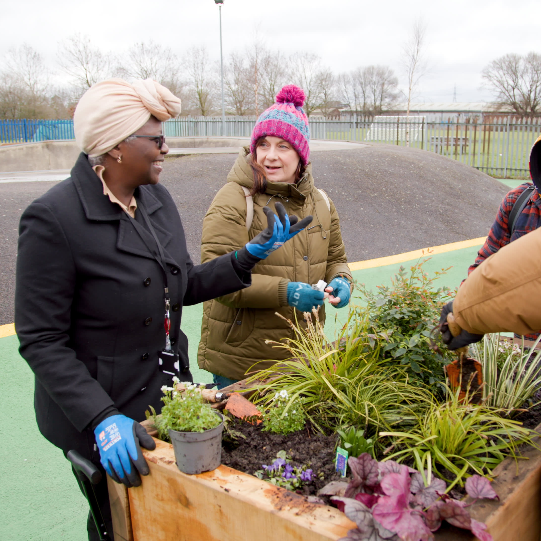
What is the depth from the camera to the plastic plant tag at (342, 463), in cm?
174.5
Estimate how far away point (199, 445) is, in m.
1.646
